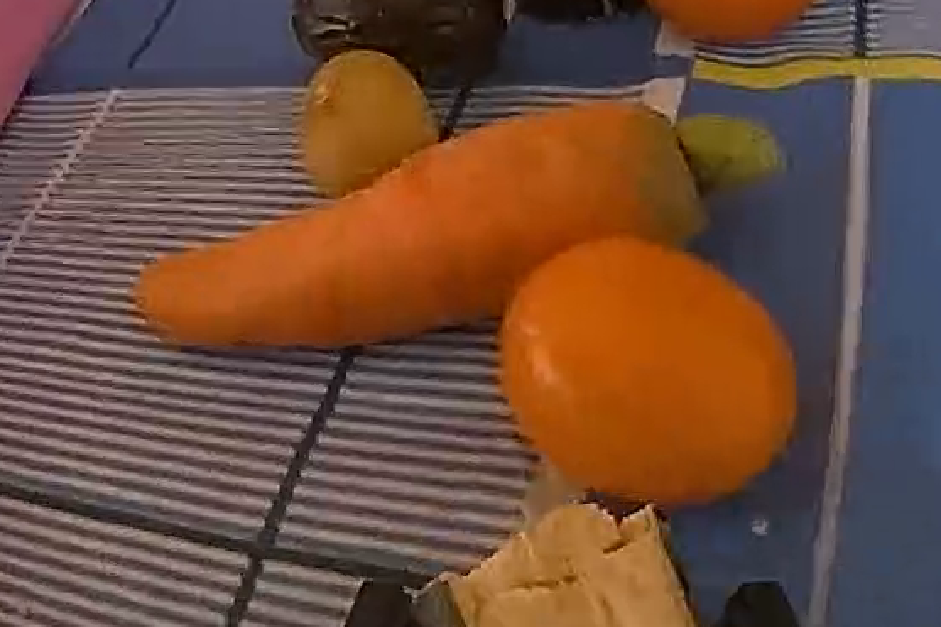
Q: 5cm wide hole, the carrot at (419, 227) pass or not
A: Yep
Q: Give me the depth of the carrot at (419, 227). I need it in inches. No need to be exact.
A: 6in
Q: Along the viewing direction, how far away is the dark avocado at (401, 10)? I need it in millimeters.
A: 183mm
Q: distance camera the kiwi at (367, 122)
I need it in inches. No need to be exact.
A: 7in
